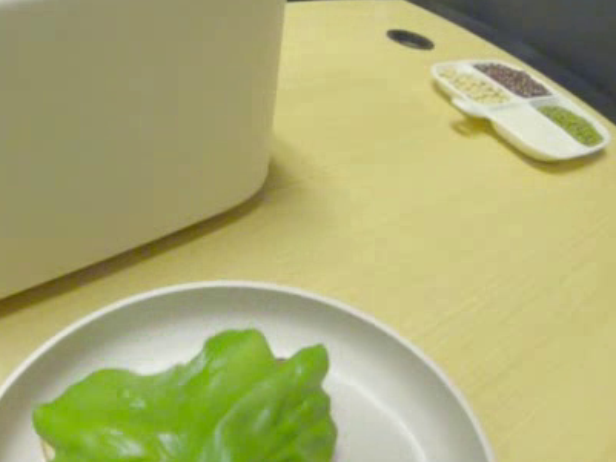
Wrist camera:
(1) What is the depth value of pixel (283, 86) in millimeters? Return JSON.
Solution: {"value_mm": 411}
(2) What is the depth value of pixel (85, 95) in millimeters? Return JSON.
Solution: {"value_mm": 163}
(3) What is the depth value of pixel (303, 149) in millimeters? Return JSON.
Solution: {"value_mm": 350}
(4) What is the depth value of pixel (361, 412) in millimeters? Return JSON.
Solution: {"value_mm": 191}
(5) What is the depth value of pixel (458, 143) in millimeters? Return JSON.
Solution: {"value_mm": 387}
(6) What is the depth value of pixel (314, 8) in millimeters? Return JSON.
Solution: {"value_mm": 575}
